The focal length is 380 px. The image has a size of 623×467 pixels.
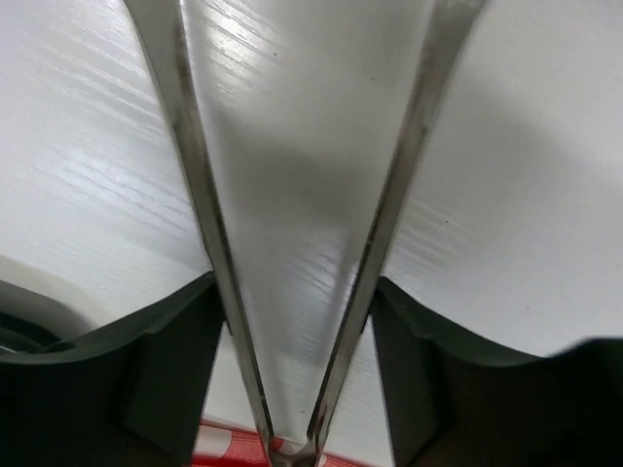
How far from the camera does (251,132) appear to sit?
0.411 ft

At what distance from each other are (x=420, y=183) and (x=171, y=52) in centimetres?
9.1

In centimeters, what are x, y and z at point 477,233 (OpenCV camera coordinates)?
(6.3, -0.2, 14.6)

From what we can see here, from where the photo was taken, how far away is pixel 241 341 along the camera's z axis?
0.557ft

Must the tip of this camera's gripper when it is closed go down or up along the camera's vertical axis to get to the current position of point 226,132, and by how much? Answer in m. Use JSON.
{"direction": "up", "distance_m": 0.051}

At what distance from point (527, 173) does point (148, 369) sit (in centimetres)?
13.3

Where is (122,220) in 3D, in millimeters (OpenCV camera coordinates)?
(-69, -6, 139)

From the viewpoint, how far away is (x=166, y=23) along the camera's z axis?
110 millimetres

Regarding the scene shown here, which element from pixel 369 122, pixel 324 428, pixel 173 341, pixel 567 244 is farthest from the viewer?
pixel 324 428

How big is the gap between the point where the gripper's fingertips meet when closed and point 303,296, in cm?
1.2

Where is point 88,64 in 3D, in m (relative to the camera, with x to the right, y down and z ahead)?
(-0.067, -0.052, 0.114)

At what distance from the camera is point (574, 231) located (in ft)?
0.479

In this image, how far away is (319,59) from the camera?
115mm

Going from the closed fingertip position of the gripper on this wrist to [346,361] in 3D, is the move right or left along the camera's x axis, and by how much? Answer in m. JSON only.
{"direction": "right", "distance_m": 0.022}

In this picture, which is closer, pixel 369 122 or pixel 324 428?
pixel 369 122

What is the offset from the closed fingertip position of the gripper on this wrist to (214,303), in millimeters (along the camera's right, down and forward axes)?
(-29, 7, -12)

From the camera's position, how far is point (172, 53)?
4.46 inches

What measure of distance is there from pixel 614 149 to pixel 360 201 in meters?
0.089

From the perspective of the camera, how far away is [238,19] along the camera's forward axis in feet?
0.358

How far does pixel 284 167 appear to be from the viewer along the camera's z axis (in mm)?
131

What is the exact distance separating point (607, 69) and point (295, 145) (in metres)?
0.100

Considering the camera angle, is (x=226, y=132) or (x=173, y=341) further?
(x=226, y=132)

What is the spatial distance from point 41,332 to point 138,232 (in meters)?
0.066

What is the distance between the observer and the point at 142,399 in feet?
0.268

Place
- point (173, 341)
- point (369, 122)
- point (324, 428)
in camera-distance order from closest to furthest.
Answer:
point (173, 341) < point (369, 122) < point (324, 428)

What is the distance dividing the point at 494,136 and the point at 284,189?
73mm

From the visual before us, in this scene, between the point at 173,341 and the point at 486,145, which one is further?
the point at 486,145
